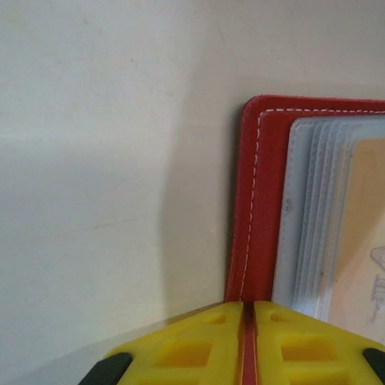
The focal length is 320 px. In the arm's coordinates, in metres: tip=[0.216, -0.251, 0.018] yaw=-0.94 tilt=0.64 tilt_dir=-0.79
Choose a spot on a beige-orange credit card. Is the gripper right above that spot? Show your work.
Beige-orange credit card: at (384, 238)
Spot straight below the gripper: (240, 311)
Gap right in the picture ~ 0.048 m
Gap up in the picture ~ 0.016 m
Picture right, in the arm's axes = (cos(yaw), sin(yaw)) = (cos(-0.94), sin(-0.94)) = (0.590, -0.808)
Picture up, in the arm's axes = (-sin(yaw), cos(yaw)) = (0.808, 0.590)
Move = gap right * picture right + gap up * picture up = 0.048 * (0.590, -0.808) + 0.016 * (0.808, 0.590) = (0.041, -0.029) m
New position = tip + move = (0.216, -0.251) + (0.041, -0.029) = (0.257, -0.280) m
Length of the move = sqrt(0.041**2 + (-0.029)**2) = 0.050 m
Lined up (within 0.02 m)? 0.050 >= 0.02, so no
